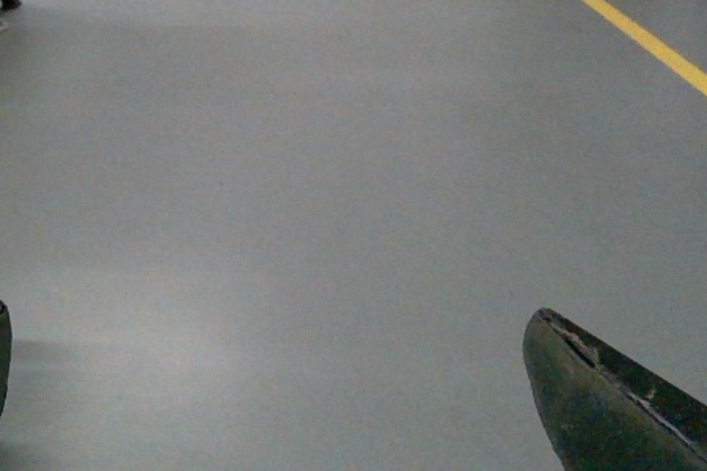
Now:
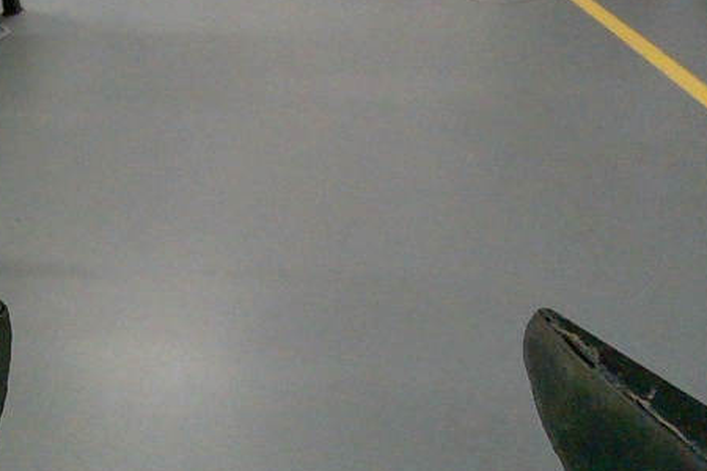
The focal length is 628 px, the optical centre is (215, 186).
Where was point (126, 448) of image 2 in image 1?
[125, 439]
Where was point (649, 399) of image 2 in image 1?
on the gripper
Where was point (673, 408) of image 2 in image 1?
on the gripper
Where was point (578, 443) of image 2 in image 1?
on the gripper
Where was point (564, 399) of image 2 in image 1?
on the gripper
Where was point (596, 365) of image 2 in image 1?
on the gripper
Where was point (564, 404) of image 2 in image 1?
on the gripper
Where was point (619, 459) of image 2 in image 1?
on the gripper
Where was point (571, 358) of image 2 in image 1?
on the gripper
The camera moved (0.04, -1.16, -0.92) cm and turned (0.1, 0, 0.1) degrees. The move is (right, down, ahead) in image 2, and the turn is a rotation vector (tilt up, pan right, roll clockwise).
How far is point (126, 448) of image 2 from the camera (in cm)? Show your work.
Match in image 1: (125, 439)
Lens distortion: small
Without the rotation = (125, 439) rotated by (-0.1, 0, -0.1) degrees = (125, 440)
Shift in y = 440 - 448 = -8 px, too small to triangulate
Depth ≈ 66.0 cm
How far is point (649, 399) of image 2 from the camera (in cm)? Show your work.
Match in image 1: it moves with the camera, so can't triangulate
Depth ≈ 7.5 cm
